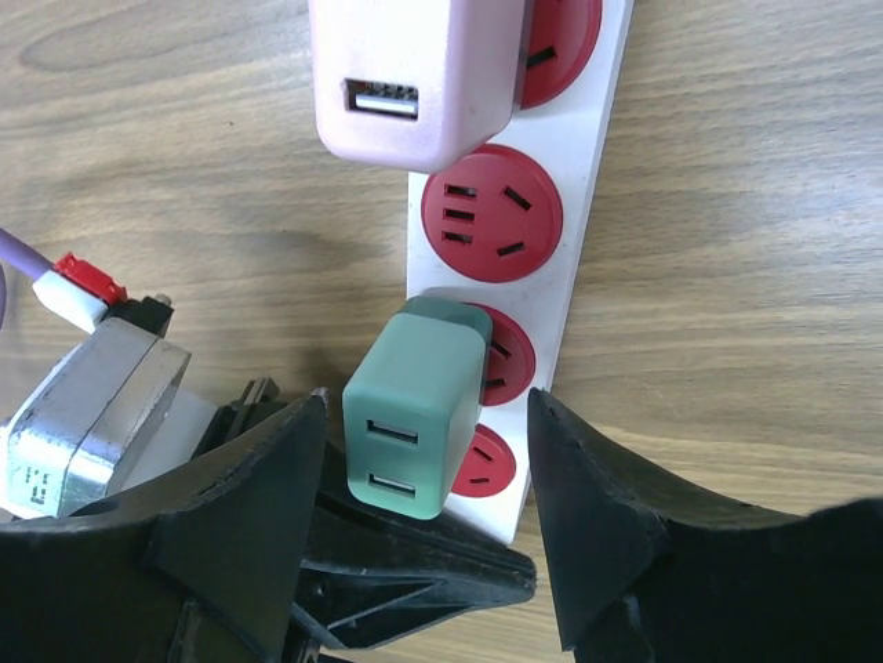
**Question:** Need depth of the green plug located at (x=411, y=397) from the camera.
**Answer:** 12.4 cm

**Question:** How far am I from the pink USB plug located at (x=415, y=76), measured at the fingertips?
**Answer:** 8.9 cm

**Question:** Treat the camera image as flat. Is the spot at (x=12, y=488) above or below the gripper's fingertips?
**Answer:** below

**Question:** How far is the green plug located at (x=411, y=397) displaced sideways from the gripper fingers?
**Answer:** 0.2 cm left

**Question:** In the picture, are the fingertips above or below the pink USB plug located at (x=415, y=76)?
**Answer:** below

